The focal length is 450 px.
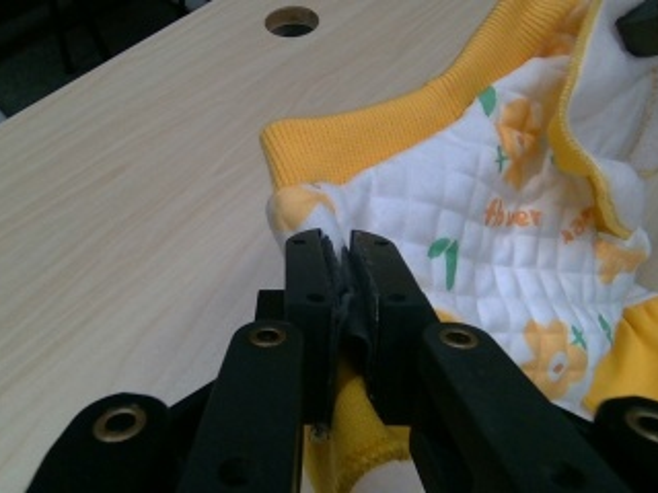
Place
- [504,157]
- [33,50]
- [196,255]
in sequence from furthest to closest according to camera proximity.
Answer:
[33,50] → [196,255] → [504,157]

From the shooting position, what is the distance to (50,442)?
213 mm

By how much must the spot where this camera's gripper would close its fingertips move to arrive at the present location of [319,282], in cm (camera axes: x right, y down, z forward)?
(-0.3, -0.1, -3.0)

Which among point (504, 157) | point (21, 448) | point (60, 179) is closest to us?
point (504, 157)

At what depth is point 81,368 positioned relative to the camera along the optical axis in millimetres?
233

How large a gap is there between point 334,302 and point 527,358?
0.323 ft

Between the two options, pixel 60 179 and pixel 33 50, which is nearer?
pixel 60 179

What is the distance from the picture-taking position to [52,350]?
23.8cm

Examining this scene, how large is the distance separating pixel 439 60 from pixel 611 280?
26.1 cm

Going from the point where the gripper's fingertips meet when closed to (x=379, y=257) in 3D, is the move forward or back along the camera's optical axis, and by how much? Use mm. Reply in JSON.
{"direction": "back", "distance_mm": 20}

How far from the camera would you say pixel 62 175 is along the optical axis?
30.5 centimetres

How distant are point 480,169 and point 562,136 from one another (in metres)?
0.025

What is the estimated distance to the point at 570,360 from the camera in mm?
160

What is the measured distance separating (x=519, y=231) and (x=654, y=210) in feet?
0.659

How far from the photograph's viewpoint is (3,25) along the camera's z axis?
1.458 m

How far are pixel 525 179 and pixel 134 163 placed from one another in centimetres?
26.2

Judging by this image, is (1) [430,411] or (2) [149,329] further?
(2) [149,329]

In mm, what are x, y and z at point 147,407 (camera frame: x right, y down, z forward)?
(-24, 22, 58)

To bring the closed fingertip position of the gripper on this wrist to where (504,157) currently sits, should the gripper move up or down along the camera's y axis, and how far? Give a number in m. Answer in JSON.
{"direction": "up", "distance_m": 0.035}

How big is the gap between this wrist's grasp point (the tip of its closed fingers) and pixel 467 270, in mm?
52

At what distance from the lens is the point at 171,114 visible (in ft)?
1.116

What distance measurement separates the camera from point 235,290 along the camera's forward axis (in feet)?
0.855

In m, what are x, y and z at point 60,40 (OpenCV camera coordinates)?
(-0.865, -0.666, 1.371)

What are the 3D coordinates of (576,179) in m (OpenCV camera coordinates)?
(0.088, -0.024, 0.166)

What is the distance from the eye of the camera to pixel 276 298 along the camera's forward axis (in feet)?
0.300

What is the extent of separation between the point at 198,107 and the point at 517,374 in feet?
1.096

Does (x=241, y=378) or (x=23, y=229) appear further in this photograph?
(x=23, y=229)
